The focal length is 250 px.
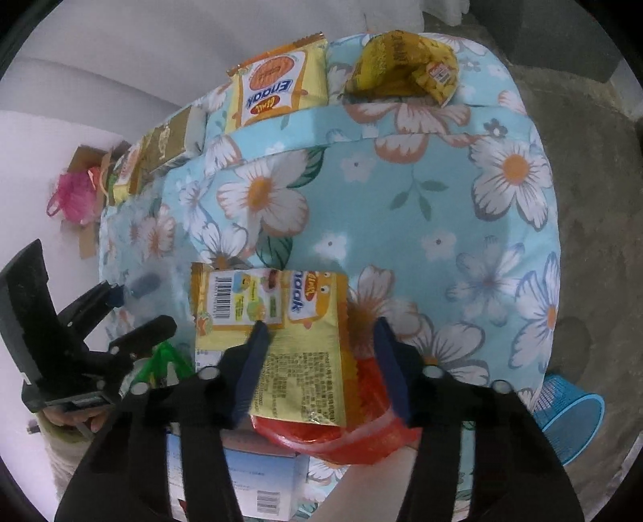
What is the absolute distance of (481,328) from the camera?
10.8 cm

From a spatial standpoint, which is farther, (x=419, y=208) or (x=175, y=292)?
(x=175, y=292)

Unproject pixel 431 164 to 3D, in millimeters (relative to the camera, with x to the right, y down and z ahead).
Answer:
(60, -54, 115)

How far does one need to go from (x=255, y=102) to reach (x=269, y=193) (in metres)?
0.086

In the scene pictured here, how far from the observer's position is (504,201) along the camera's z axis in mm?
102

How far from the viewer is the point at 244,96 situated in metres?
0.164

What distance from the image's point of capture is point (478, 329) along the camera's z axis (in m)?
0.109

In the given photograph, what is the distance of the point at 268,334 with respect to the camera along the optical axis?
113 mm

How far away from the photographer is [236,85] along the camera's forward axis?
0.169 m

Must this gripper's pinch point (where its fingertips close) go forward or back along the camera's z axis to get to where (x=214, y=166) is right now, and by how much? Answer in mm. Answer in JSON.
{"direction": "forward", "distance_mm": 31}

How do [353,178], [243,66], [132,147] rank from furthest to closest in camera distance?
[132,147], [243,66], [353,178]

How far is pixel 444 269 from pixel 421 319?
0.029m

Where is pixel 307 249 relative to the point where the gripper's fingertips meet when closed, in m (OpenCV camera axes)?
(-0.007, -0.046, 0.010)

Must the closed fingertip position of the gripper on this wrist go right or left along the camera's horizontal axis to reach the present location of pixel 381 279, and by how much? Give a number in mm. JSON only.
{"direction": "right", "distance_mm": 32}

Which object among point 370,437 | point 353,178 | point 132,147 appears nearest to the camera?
point 370,437

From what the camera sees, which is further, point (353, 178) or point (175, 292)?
point (175, 292)

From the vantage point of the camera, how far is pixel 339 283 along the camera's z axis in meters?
0.120

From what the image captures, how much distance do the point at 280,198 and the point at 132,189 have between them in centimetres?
22.9

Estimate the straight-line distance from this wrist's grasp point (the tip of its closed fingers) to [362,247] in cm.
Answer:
5.1

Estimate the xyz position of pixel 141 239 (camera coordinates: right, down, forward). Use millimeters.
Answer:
(-197, -29, 225)

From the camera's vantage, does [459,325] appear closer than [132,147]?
Yes

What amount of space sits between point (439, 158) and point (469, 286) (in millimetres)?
70

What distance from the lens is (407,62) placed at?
0.336 feet

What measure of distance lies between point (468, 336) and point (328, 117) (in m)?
0.145

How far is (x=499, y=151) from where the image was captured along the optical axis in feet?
0.332

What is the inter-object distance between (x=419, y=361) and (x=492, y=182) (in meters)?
0.100

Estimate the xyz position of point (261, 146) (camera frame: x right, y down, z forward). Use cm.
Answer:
(-3.6, -7.4, 14.0)
